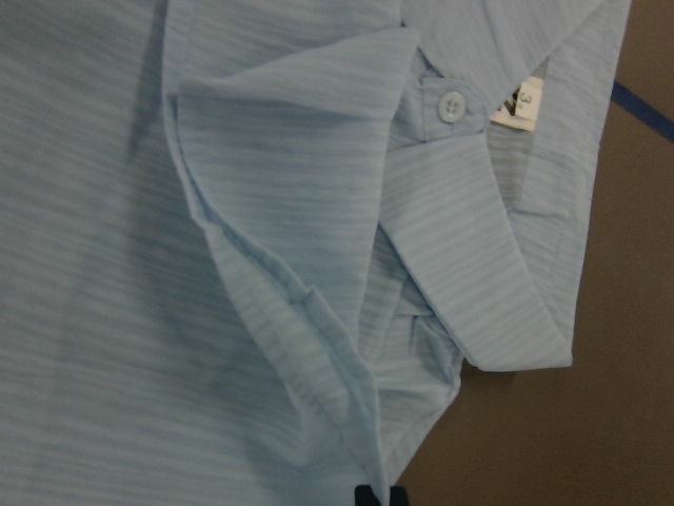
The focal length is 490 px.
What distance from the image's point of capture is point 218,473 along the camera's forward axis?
0.559ft

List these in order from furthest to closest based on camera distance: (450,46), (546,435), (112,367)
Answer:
(546,435) → (450,46) → (112,367)

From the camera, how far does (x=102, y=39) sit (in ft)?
0.511

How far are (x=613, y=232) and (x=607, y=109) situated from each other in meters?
0.059

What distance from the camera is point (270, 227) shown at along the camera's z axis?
0.567 feet

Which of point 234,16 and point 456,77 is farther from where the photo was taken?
point 456,77

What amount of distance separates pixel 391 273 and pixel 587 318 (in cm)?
10.7

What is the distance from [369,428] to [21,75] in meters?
0.158

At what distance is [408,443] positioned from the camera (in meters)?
0.196

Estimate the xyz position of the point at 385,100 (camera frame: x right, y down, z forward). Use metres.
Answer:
(0.017, -0.055, 0.177)

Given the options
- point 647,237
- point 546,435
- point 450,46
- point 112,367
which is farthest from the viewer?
point 647,237

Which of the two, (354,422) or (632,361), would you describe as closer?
(354,422)

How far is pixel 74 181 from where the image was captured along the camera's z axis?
15.4cm

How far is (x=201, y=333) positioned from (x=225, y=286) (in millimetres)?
19

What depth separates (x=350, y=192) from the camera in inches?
6.84

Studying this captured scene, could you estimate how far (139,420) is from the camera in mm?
161

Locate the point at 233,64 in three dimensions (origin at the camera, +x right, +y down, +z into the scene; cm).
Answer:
(-3.7, -6.5, 17.0)

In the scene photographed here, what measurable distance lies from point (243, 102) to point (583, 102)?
0.159m

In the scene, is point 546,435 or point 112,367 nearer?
point 112,367

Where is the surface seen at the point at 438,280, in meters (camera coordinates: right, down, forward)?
(0.041, 0.012, 0.199)

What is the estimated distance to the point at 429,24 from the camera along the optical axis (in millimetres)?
195

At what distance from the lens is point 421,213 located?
7.77 inches

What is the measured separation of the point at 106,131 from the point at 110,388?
8.3cm
